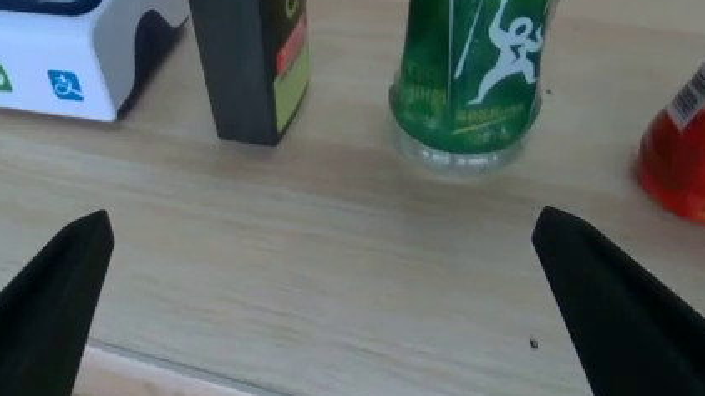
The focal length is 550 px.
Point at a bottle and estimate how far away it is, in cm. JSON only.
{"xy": [465, 97], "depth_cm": 20.9}
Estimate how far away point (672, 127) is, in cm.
21.3
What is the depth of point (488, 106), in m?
0.210
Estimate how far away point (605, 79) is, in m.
0.282
